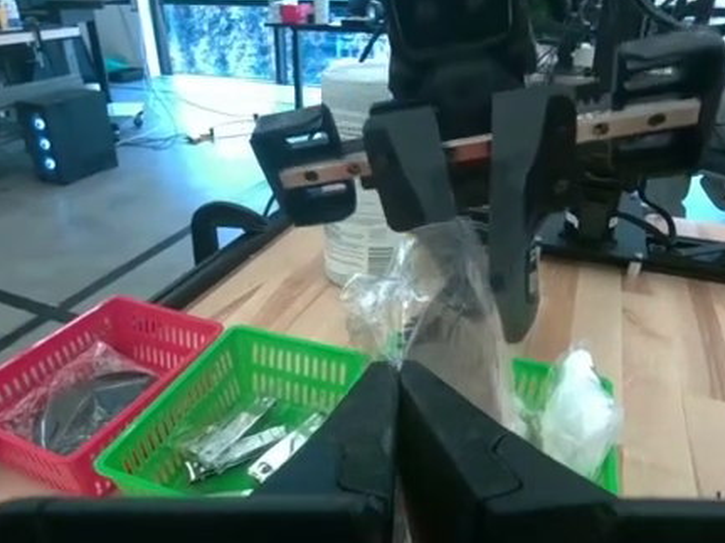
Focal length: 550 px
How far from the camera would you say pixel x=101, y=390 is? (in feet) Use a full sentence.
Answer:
Relative to the camera, pixel x=101, y=390 sits at a depth of 1.3 ft.
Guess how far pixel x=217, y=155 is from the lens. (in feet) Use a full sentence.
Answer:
Relative to the camera, pixel x=217, y=155 sits at a depth of 13.0 ft.
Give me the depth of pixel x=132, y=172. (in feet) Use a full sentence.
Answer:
Pixel x=132, y=172 has a depth from the camera of 11.9 ft.
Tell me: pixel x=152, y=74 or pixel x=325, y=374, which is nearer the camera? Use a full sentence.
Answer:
In the depth comparison of pixel x=152, y=74 and pixel x=325, y=374, the closer one is pixel x=325, y=374.
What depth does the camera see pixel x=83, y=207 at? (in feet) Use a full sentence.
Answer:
Pixel x=83, y=207 sits 10.1 ft from the camera.
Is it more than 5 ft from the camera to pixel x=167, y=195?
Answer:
Yes
